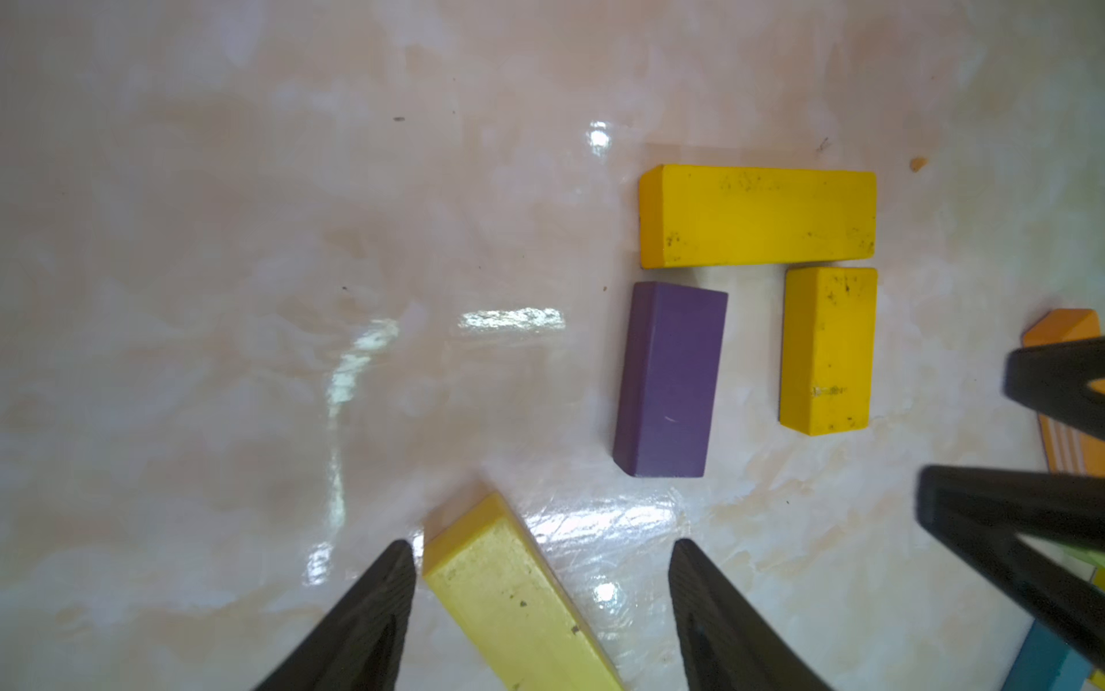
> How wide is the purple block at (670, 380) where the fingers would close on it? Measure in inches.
1.2 inches
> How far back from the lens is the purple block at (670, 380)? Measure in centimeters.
12.6 centimeters
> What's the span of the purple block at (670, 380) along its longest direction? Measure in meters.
0.059 meters
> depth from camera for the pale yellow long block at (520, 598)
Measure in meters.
0.119 meters
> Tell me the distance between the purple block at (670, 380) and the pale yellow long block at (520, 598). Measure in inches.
3.1 inches
